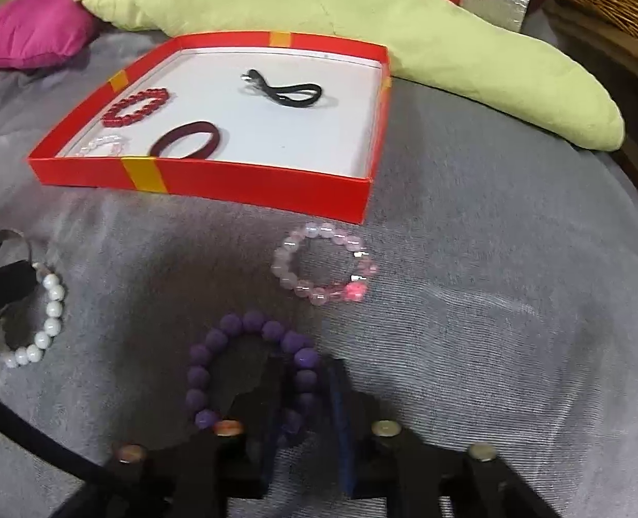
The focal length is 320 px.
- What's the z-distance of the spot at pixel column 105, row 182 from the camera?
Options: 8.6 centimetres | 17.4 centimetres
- 17.4 centimetres
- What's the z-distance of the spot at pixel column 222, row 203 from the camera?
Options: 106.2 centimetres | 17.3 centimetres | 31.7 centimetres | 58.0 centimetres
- 17.3 centimetres
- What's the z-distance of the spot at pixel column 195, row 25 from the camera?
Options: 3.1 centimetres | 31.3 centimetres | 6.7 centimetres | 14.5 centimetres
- 31.3 centimetres
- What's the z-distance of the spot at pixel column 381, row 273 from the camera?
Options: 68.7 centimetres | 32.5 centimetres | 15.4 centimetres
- 15.4 centimetres
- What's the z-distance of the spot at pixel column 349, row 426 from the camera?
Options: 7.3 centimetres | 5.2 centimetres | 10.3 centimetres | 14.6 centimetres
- 7.3 centimetres
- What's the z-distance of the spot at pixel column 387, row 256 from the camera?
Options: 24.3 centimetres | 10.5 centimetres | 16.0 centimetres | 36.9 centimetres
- 16.0 centimetres
